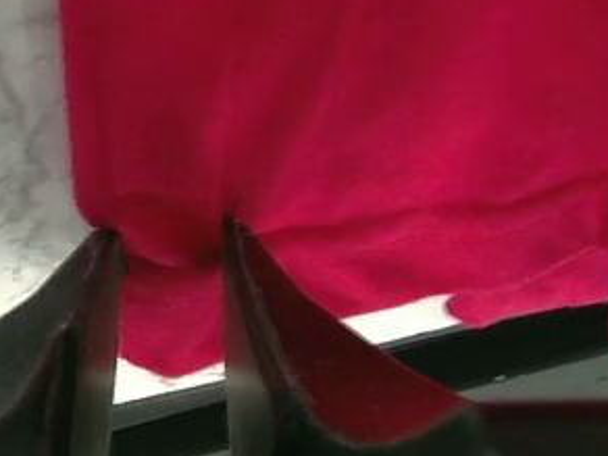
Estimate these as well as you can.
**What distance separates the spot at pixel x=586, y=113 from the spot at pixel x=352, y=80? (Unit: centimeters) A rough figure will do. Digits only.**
5

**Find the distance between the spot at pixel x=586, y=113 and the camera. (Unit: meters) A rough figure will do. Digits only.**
0.17

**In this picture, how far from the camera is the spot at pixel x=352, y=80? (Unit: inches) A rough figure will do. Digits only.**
5

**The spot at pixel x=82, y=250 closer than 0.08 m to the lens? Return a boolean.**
false

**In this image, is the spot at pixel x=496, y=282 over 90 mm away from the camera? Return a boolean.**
true

